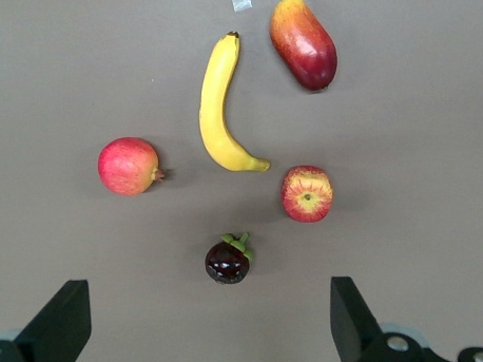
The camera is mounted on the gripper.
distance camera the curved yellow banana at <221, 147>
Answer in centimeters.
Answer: 54 centimeters
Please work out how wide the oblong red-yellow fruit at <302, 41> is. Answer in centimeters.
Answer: 6 centimeters
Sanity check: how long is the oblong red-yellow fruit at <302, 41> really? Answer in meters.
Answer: 0.12 meters
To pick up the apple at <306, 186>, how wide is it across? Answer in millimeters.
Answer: 63 millimeters
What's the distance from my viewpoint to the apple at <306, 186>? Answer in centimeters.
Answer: 51 centimeters
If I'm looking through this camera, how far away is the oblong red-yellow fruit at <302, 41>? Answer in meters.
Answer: 0.49 meters
